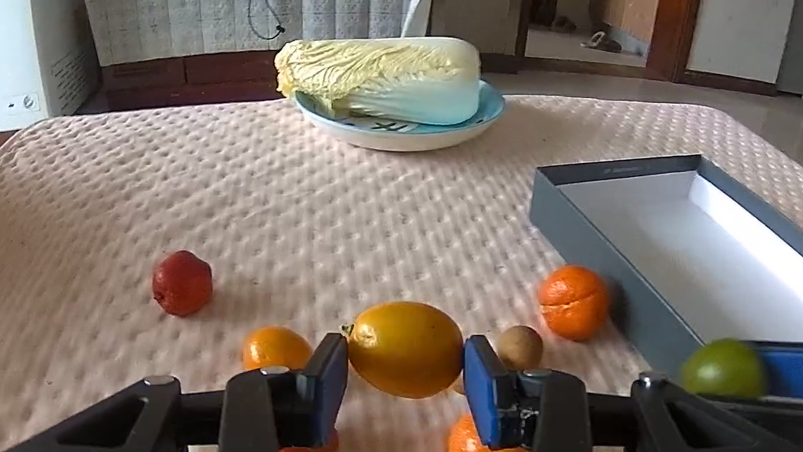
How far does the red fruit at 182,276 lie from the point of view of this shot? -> 27.0 cm
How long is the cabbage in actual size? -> 19.4 cm
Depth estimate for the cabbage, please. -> 46.6 cm
